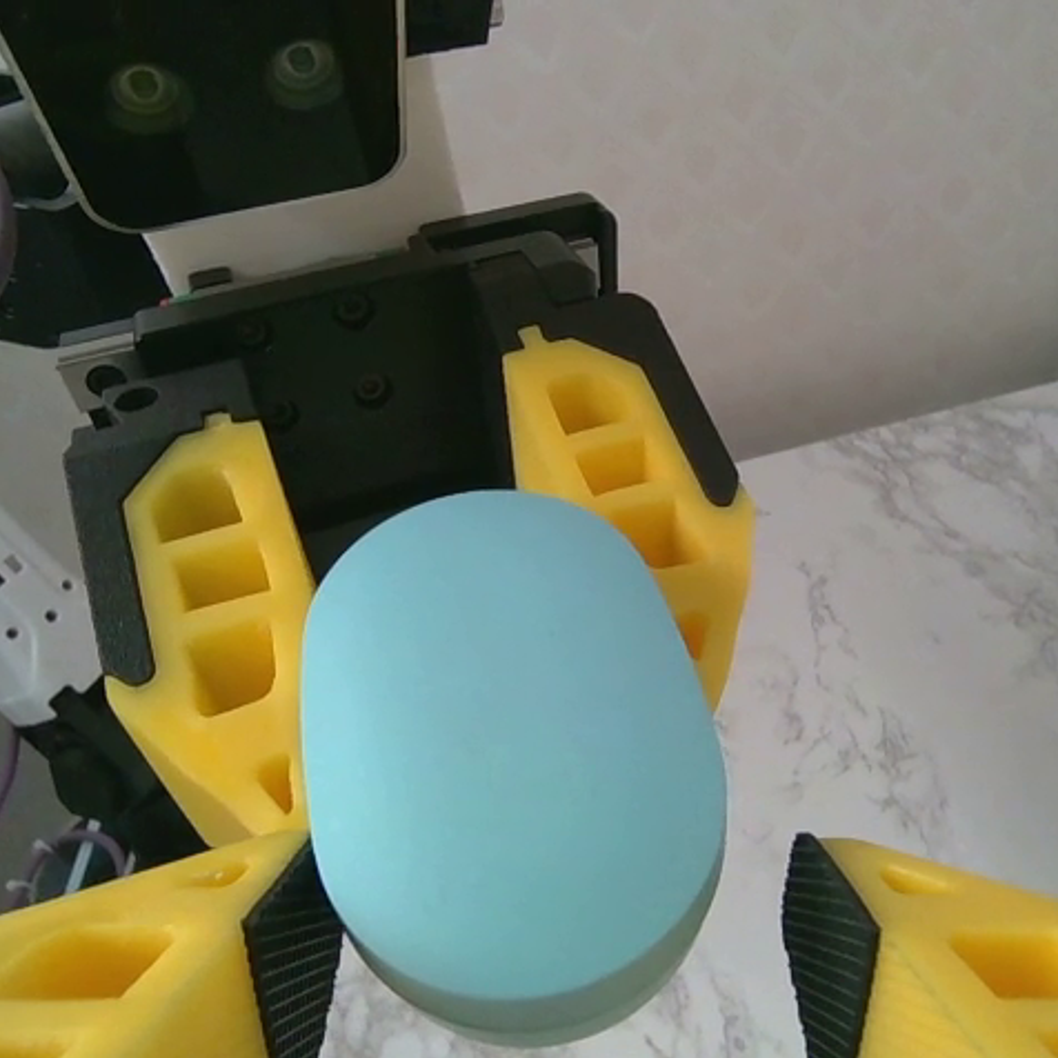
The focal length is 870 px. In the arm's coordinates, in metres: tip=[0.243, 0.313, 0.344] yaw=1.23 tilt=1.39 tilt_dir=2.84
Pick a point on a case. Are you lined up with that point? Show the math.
Case: at (505, 754)
Spot straight below the gripper: (572, 863)
Offset right in the image ≈ -0.003 m
Offset up in the image ≈ -0.001 m
Image right, in the arm's axes = (cos(yaw), sin(yaw)) = (cos(1.23), sin(1.23)) = (0.334, 0.942)
Image up, in the arm's axes = (-sin(yaw), cos(yaw)) = (-0.942, 0.334)
Move = offset right × image right + offset up × image up = -0.003 × (0.334, 0.942) + (-0.001) × (-0.942, 0.334) = (0.000, -0.003) m
Goal = tip + move = (0.243, 0.313) + (0.000, -0.003) = (0.243, 0.310) m
Length of the move = √(0.000² + (-0.003)²) = 0.003 m
Lined up (within 0.02 m)? 0.003 < 0.02, so yes
